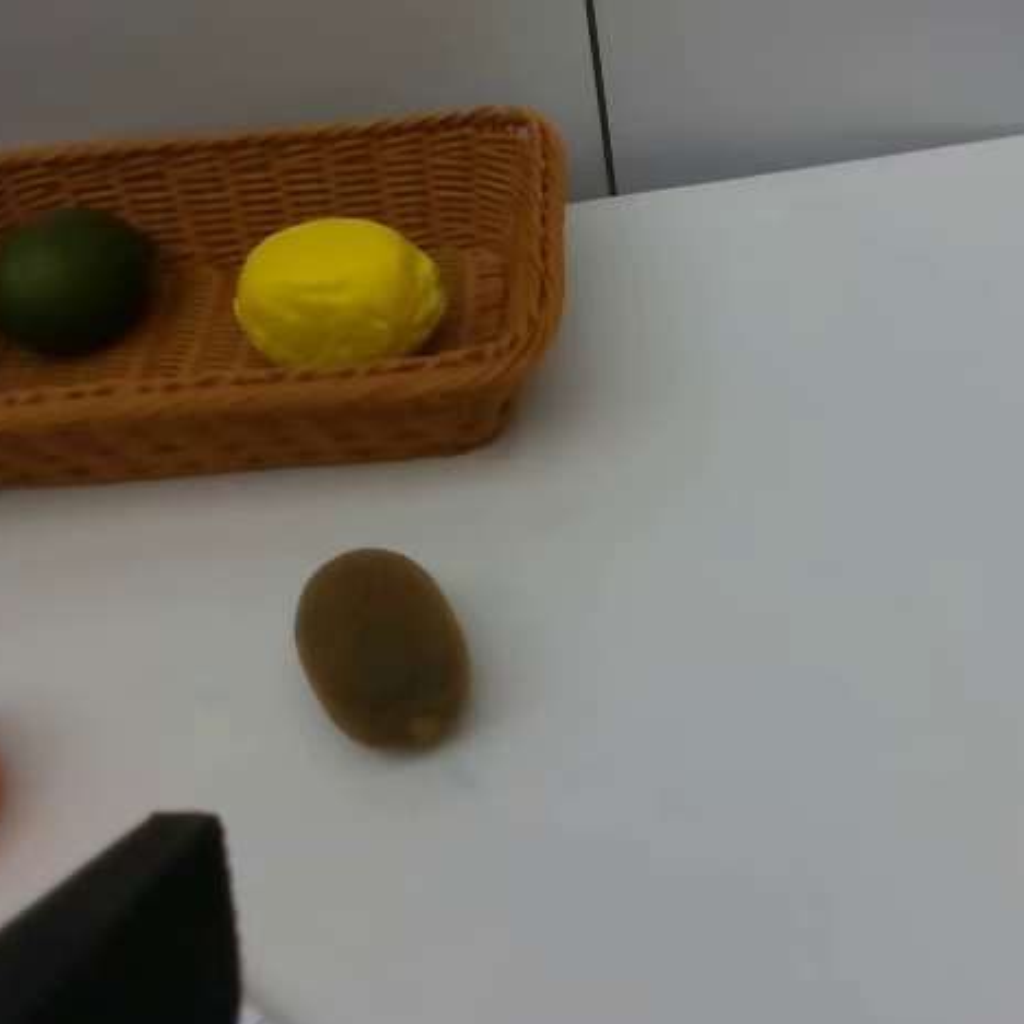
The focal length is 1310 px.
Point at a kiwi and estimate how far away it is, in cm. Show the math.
Position in the image: (381, 648)
Opposite edges: (337, 559), (431, 747)
Size in pixels = sqrt((431 - 337)^2 + (747 - 559)^2) = 210 px
Real size ≈ 7.4 cm
Depth = focal length * real size / size in pixels = 1310 * 7.4 / 210 = 46.2 cm
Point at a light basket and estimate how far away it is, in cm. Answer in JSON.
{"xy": [281, 414], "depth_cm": 50.3}
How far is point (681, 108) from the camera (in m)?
0.705
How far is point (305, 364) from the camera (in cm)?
55.9
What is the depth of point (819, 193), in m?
0.689
